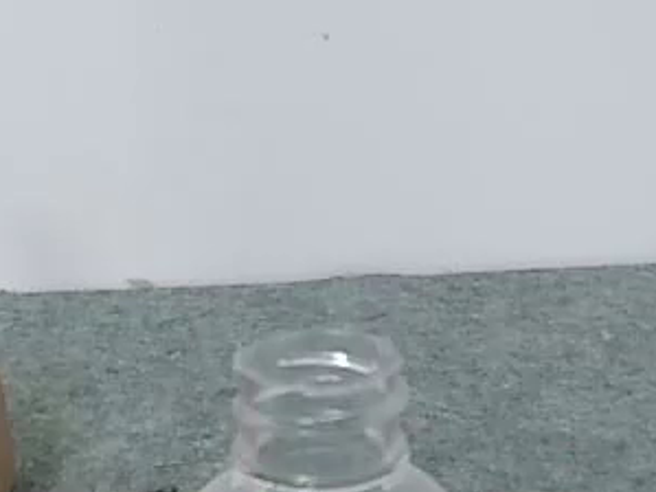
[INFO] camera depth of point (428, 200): 50.8 cm
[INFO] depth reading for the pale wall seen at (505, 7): 46.9 cm
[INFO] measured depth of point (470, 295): 50.2 cm
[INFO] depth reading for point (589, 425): 40.9 cm
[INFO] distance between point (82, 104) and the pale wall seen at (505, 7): 20.3 cm
